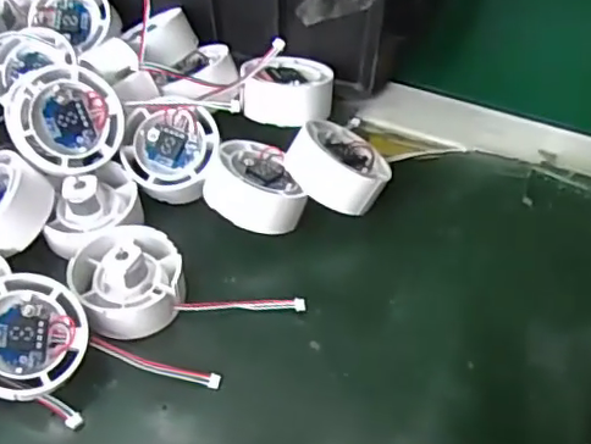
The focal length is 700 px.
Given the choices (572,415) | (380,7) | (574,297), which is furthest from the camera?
(380,7)

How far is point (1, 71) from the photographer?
16.78 inches

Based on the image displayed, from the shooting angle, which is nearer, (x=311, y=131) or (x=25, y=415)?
(x=25, y=415)

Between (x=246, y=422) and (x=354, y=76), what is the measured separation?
0.231m

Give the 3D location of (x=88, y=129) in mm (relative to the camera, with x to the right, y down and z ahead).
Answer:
(-107, -47, 367)

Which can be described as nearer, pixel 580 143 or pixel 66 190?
pixel 66 190

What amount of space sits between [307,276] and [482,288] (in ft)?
0.298

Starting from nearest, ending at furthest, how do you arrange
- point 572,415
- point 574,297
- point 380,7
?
point 572,415 → point 574,297 → point 380,7

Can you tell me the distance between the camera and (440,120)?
0.446m

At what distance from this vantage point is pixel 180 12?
44.1cm

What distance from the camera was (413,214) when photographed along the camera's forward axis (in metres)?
0.394

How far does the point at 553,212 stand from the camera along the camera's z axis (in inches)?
15.24

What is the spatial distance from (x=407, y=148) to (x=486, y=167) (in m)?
0.049

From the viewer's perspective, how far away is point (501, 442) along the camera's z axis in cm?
30.2

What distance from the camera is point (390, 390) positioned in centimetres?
31.8

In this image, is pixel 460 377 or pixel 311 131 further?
pixel 311 131

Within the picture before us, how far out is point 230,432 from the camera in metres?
0.310

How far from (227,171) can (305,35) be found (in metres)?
0.122

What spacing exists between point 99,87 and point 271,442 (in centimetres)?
20.1

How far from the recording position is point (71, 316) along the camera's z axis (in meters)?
0.319

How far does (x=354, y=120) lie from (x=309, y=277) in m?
0.114

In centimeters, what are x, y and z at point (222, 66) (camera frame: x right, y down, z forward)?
(-4.2, -9.0, 41.3)

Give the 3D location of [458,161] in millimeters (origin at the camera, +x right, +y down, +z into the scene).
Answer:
(95, -35, 412)
